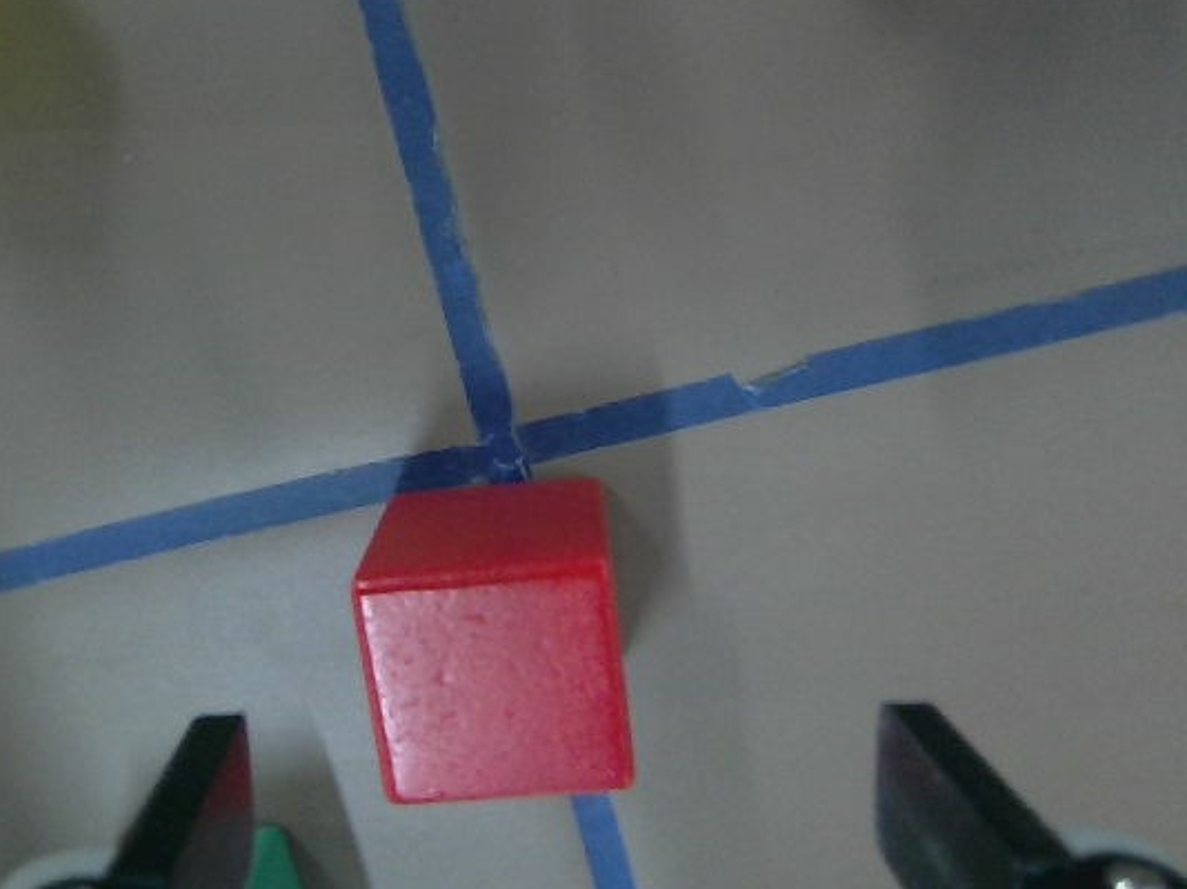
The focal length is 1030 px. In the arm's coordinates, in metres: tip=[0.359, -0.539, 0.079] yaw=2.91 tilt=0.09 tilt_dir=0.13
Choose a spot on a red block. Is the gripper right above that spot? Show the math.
Red block: at (483, 587)
Going straight down, the gripper lands at: (558, 637)
Gap right in the image ≈ -0.015 m
Gap up in the image ≈ 0.010 m
Image right, in the arm's axes = (cos(yaw), sin(yaw)) = (cos(2.91), sin(2.91)) = (-0.973, 0.230)
Image up, in the arm's axes = (-sin(yaw), cos(yaw)) = (-0.230, -0.973)
Move = gap right · image right + gap up · image up = -0.015 · (-0.973, 0.230) + 0.010 · (-0.230, -0.973) = (0.012, -0.013) m
Target = tip + move = (0.359, -0.539) + (0.012, -0.013) = (0.371, -0.552) m
Distance to move = √(0.012² + (-0.013)²) = 0.018 m
Lined up (within 0.02 m)? 0.018 < 0.02, so yes
